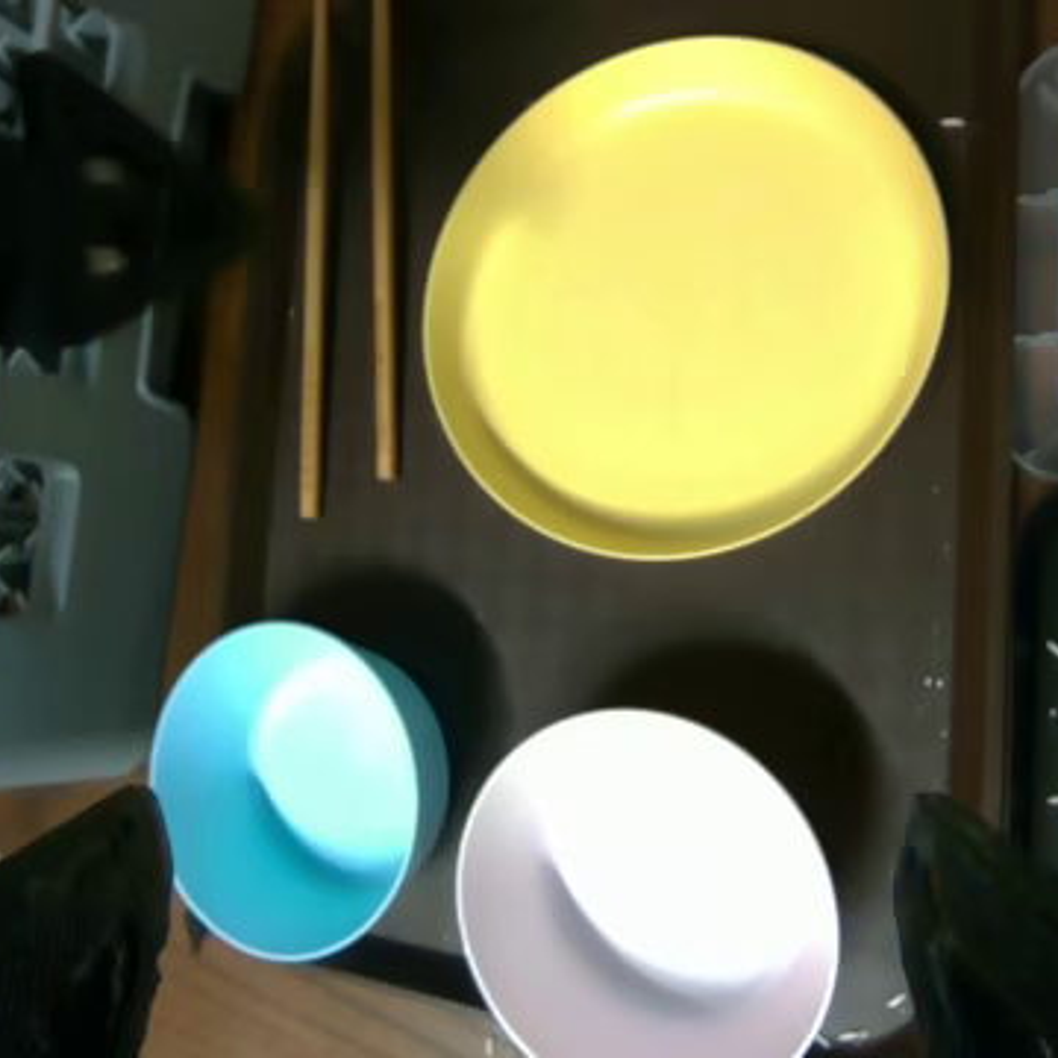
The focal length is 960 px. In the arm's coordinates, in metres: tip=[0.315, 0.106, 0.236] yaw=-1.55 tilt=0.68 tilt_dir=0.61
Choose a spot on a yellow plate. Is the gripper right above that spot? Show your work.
Yellow plate: pixel (689, 289)
Going straight down, the gripper lands at: (824, 714)
Offset right in the picture ~ -0.042 m
Offset up in the picture ~ 0.151 m
Picture right, in the arm's axes = (cos(yaw), sin(yaw)) = (cos(-1.55), sin(-1.55)) = (0.021, -1.000)
Picture up, in the arm's axes = (-sin(yaw), cos(yaw)) = (1.000, 0.021)
Move = offset right * picture right + offset up * picture up = -0.042 * (0.021, -1.000) + 0.151 * (1.000, 0.021) = (0.150, 0.045) m
Goal = tip + move = (0.315, 0.106) + (0.150, 0.045) = (0.465, 0.151) m
Length of the move = sqrt(0.150**2 + 0.045**2) = 0.157 m
Lined up (within 0.02 m)? 0.157 >= 0.02, so no
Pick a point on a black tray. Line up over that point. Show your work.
Black tray: pixel (780, 642)
Going straight down, the gripper lands at: (824, 714)
Offset right in the picture ~ -0.013 m
Offset up in the picture ~ 0.024 m
Picture right, in the arm's axes = (cos(yaw), sin(yaw)) = (cos(-1.55), sin(-1.55)) = (0.021, -1.000)
Picture up, in the arm's axes = (-sin(yaw), cos(yaw)) = (1.000, 0.021)
Move = offset right * picture right + offset up * picture up = -0.013 * (0.021, -1.000) + 0.024 * (1.000, 0.021) = (0.024, 0.014) m
Goal = tip + move = (0.315, 0.106) + (0.024, 0.014) = (0.339, 0.120) m
Length of the move = sqrt(0.024**2 + 0.014**2) = 0.028 m
Already lined up (within 0.02 m)? 0.028 >= 0.02, so no
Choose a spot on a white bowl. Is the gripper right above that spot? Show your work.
White bowl: pixel (650, 924)
Going straight down, the gripper lands at: (824, 714)
Offset right in the picture ~ -0.056 m
Offset up in the picture ~ -0.071 m
Picture right, in the arm's axes = (cos(yaw), sin(yaw)) = (cos(-1.55), sin(-1.55)) = (0.021, -1.000)
Picture up, in the arm's axes = (-sin(yaw), cos(yaw)) = (1.000, 0.021)
Move = offset right * picture right + offset up * picture up = -0.056 * (0.021, -1.000) + (-0.071) * (1.000, 0.021) = (-0.072, 0.055) m
Goal = tip + move = (0.315, 0.106) + (-0.072, 0.055) = (0.243, 0.161) m
Length of the move = sqrt((-0.072)**2 + 0.055**2) = 0.091 m
Lined up (within 0.02 m)? 0.091 >= 0.02, so no
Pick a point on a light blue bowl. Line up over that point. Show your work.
Light blue bowl: pixel (298, 759)
Going straight down, the gripper lands at: (824, 714)
Offset right in the picture ~ -0.209 m
Offset up in the picture ~ -0.026 m
Picture right, in the arm's axes = (cos(yaw), sin(yaw)) = (cos(-1.55), sin(-1.55)) = (0.021, -1.000)
Picture up, in the arm's axes = (-sin(yaw), cos(yaw)) = (1.000, 0.021)
Move = offset right * picture right + offset up * picture up = -0.209 * (0.021, -1.000) + (-0.026) * (1.000, 0.021) = (-0.030, 0.208) m
Goal = tip + move = (0.315, 0.106) + (-0.030, 0.208) = (0.285, 0.314) m
Length of the move = sqrt((-0.030)**2 + 0.208**2) = 0.210 m
Already lined up (within 0.02 m)? 0.210 >= 0.02, so no
